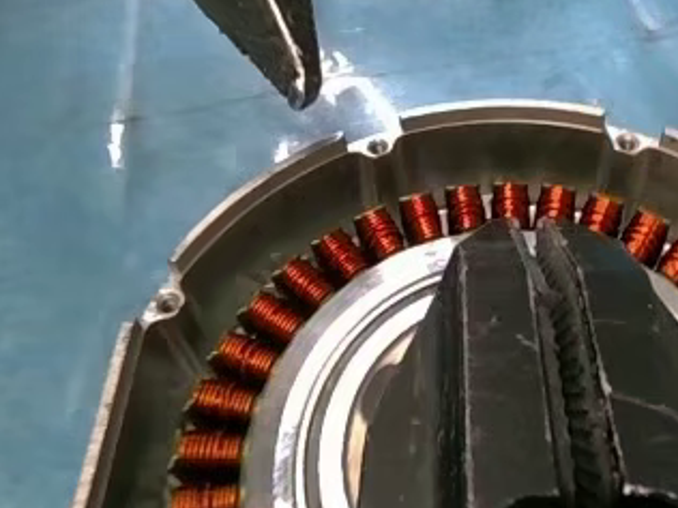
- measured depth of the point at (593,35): 16.4 centimetres
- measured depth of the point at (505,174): 11.8 centimetres
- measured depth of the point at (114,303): 14.6 centimetres
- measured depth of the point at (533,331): 7.3 centimetres
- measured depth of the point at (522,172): 11.8 centimetres
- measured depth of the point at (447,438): 6.5 centimetres
